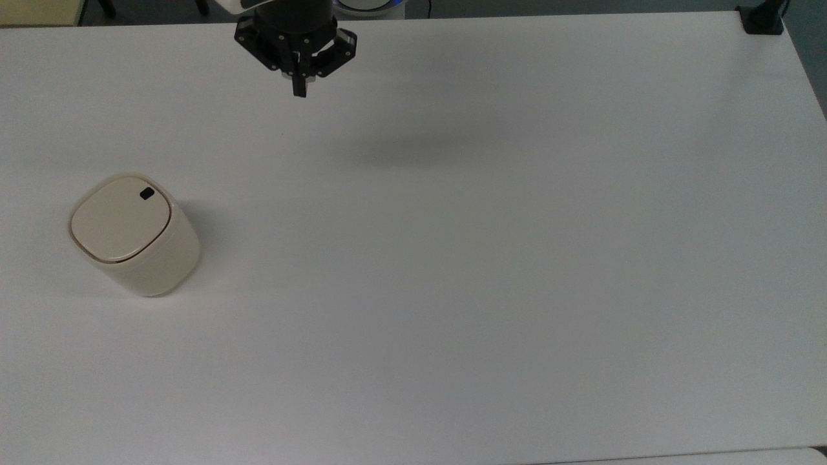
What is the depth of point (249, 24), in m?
0.591
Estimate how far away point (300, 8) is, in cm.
52.7
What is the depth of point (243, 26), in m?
0.595
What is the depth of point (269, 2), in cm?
52.8
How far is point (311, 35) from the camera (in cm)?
59.2
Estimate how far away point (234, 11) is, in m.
0.478
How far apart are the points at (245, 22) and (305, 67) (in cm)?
7.5
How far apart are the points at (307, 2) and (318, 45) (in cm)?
8.0
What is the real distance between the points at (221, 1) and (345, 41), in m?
0.161
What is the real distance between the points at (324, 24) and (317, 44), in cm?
4.1
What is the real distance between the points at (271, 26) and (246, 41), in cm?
6.3
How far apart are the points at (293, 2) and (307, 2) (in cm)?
1.4
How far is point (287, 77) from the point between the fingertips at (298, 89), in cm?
3.2
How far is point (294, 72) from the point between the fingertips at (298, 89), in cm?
4.0
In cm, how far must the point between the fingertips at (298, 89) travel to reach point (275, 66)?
5.7
